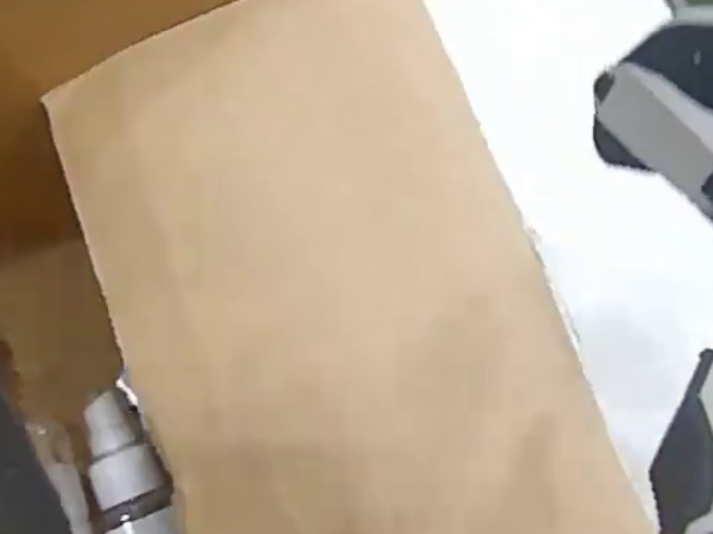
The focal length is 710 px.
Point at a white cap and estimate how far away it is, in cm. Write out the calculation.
Pixel: (128, 470)
Opposite edges: (93, 400), (134, 497)
Size in the image = √((134 - 93)² + (497 - 400)²) = 105 px
Real size ≈ 4.2 cm
Distance = focal length · real size / size in the image = 710 · 4.2 / 105 = 28.4 cm
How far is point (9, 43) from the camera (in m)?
0.19
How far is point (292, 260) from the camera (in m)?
0.20
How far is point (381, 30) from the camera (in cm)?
20.8
